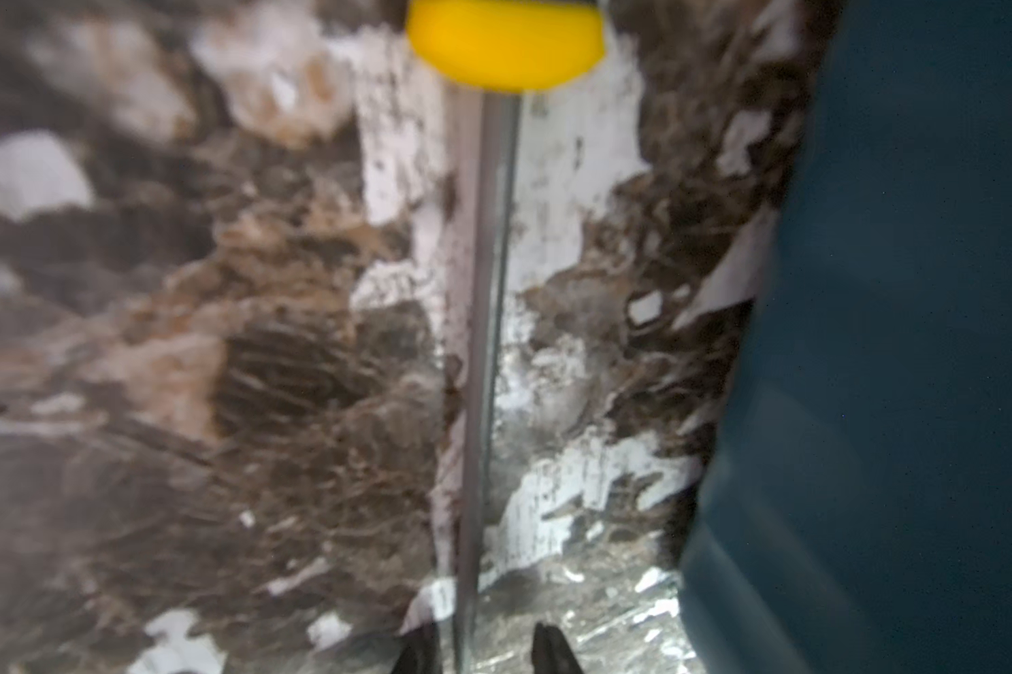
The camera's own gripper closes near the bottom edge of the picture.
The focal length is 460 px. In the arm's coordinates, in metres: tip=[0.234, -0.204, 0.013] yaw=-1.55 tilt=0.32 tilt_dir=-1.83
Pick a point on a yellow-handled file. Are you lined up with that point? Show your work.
Yellow-handled file: at (482, 337)
Spot straight below the gripper: (481, 634)
Offset right in the picture ≈ 0.000 m
Offset up in the picture ≈ 0.067 m
Picture right, in the arm's axes = (cos(yaw), sin(yaw)) = (cos(-1.55), sin(-1.55)) = (0.021, -1.000)
Picture up, in the arm's axes = (-sin(yaw), cos(yaw)) = (1.000, 0.021)
Move = offset right · picture right + offset up · picture up = 0.000 · (0.021, -1.000) + 0.067 · (1.000, 0.021) = (0.067, 0.001) m
Target = tip + move = (0.234, -0.204) + (0.067, 0.001) = (0.301, -0.203) m
Distance to move = √(0.067² + 0.001²) = 0.067 m
Lined up (within 0.02 m)? 0.067 ≥ 0.02, so no
